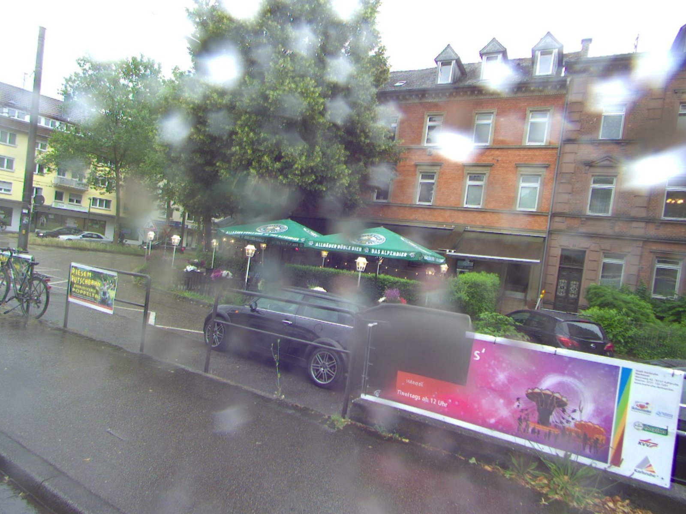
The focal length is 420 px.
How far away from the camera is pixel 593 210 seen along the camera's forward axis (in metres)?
22.7

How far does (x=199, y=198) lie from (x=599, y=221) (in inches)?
779

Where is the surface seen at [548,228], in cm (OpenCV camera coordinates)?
(1070, -143, 2293)

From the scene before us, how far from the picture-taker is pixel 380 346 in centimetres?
712

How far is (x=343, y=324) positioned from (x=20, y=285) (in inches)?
234

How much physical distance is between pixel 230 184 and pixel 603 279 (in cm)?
1884

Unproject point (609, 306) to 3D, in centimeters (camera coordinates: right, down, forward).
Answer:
(988, 177, 1638)

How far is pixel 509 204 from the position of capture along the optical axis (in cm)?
2385

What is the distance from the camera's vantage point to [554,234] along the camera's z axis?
74.5 ft

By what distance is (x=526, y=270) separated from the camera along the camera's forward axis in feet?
79.0

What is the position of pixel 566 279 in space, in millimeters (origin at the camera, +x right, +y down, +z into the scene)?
(11473, 1136, 22597)

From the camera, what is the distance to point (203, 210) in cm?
2092

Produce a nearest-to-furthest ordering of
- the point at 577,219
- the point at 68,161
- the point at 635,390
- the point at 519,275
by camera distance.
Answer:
the point at 635,390
the point at 577,219
the point at 519,275
the point at 68,161

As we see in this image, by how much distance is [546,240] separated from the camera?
75.2 ft

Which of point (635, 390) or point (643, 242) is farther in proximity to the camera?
point (643, 242)

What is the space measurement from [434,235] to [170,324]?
17.5 m

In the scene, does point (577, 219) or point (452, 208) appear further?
point (452, 208)

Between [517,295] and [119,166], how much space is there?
35.6m

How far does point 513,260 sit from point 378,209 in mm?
9277

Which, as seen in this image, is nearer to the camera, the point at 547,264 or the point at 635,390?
the point at 635,390

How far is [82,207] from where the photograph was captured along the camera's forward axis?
51.2 metres

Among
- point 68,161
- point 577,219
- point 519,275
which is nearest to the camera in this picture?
point 577,219

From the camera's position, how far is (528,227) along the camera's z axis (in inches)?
921
